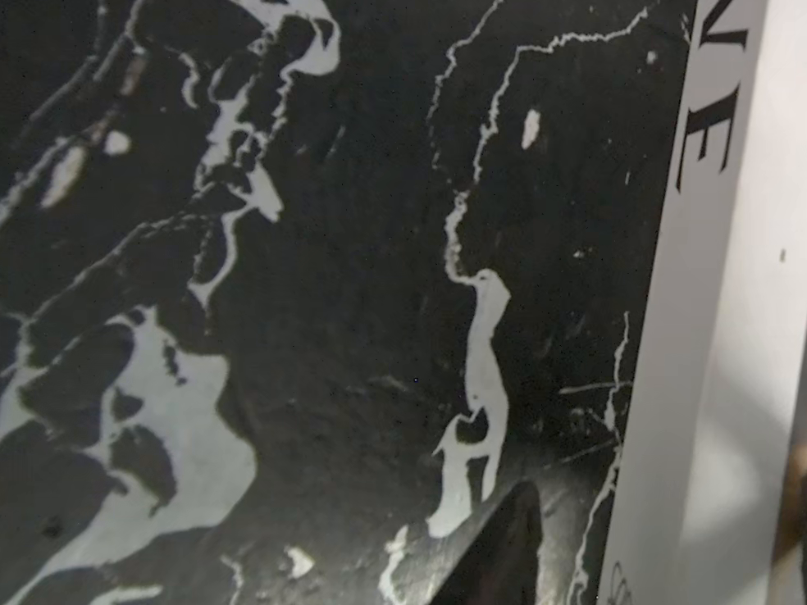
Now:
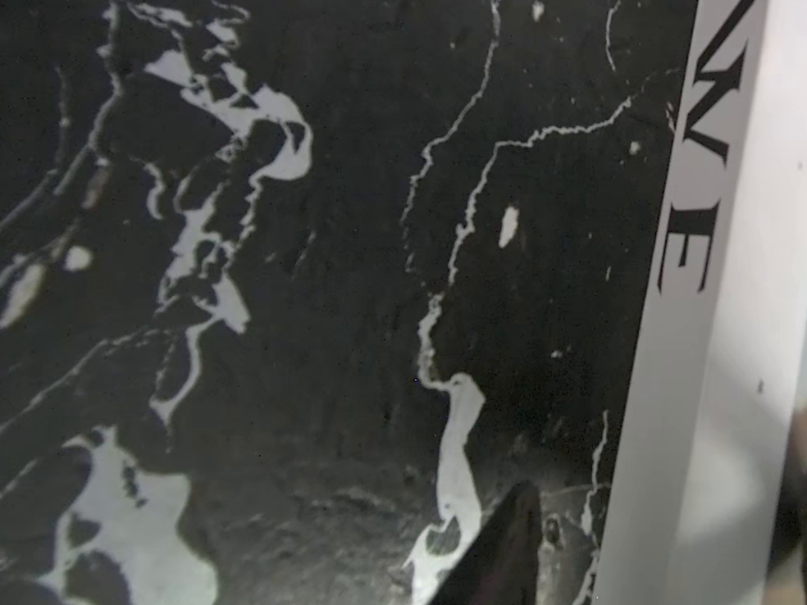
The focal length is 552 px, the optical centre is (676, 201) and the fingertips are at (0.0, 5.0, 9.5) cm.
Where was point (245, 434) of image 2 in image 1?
[280, 320]
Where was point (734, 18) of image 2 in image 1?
out of view
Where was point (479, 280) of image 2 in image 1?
[502, 180]
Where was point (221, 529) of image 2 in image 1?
[258, 411]
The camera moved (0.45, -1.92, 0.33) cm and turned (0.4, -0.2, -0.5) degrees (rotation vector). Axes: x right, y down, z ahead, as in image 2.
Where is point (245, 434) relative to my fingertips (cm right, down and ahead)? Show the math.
Match in image 1: (280, 320)
Lens distortion: small
Corrected for the turn = (280, 320) rotated by (-0.4, 0.2, 0.5) degrees = (281, 320)
Shift in y = 320 − 434 = -114 px
Pixels from centre = 320 − 201 = 119 px
Depth = (focal length × move down − pixels from centre × move ahead) ÷ shift = (552 × (-1.92) − 119 × 0.33) ÷ (-114) = (-1059.84 − 39.27) ÷ (-114) = -1099.11 ÷ (-114) = 9.6 cm
Right of the camera ≈ -7.5 cm
Down from the camera ≈ 3.8 cm
Offset = (right, down, depth) − fingertips = (-7.5, 3.8, 9.6) − (0.0, 5.0, 9.5) = (-7.5, -1.2, 0.1) cm
Would closing now pinch that exact spot? no
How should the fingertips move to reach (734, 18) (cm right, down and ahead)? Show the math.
Match in image 1: out of view, so can't triangulate
Depth ≈ 10.8 cm
Right of the camera ≈ 1.1 cm
Down from the camera ≈ -3.4 cm
Offset = (right, down, depth) − fingertips = (1.1, -3.4, 10.8) − (0.0, 5.0, 9.5) = (1.1, -8.4, 1.3) cm
Would closing now pinch that exact spot? no
